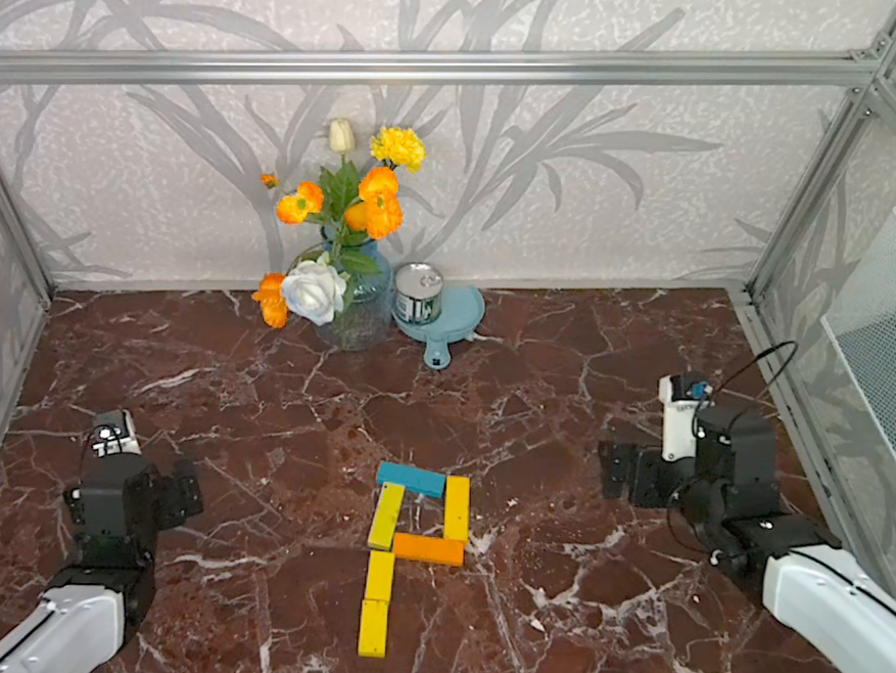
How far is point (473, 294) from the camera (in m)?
1.213
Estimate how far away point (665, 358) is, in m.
1.144
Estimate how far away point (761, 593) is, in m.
0.612
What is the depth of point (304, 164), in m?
1.109
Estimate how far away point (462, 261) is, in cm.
123.8
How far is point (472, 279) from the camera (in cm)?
125.3
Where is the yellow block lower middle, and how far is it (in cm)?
(381, 564), 91.7 cm
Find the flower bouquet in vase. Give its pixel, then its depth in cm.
(339, 288), 84.8 cm
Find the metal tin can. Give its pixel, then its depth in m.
(420, 286), 1.162 m
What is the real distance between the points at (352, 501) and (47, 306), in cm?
63.3
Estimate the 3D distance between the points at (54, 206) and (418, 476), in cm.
68.2
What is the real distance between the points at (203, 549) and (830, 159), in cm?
100.3
